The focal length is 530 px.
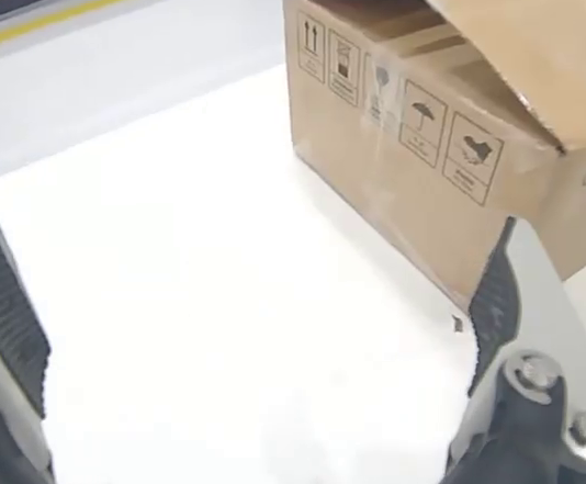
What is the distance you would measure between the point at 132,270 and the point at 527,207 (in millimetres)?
288

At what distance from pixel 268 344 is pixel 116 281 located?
0.13 meters

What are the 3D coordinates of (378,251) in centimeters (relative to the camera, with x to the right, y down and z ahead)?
(6.6, 0.7, 42.0)

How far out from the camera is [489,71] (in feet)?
0.96

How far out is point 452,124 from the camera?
289 millimetres

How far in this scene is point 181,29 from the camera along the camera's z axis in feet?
6.48

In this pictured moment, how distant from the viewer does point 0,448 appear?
70 millimetres

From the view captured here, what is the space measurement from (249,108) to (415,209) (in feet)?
0.83

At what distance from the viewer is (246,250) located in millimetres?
427

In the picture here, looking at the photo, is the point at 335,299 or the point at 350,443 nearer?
the point at 350,443

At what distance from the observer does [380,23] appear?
32.9 cm

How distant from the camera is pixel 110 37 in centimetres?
195.5

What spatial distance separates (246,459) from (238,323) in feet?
0.31

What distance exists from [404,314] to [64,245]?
0.28m

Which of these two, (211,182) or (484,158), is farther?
(211,182)

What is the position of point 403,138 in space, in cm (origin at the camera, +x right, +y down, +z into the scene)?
(6.9, -6.5, 33.4)

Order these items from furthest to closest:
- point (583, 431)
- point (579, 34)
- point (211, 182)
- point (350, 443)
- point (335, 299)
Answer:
point (211, 182)
point (335, 299)
point (350, 443)
point (579, 34)
point (583, 431)

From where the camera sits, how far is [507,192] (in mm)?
279

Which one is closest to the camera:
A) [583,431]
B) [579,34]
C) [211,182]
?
[583,431]

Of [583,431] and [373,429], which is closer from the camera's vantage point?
[583,431]

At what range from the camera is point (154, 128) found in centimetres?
53.2

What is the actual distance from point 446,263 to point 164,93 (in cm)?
152.4

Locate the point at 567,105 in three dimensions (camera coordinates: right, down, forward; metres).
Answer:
(0.128, -0.064, 0.252)
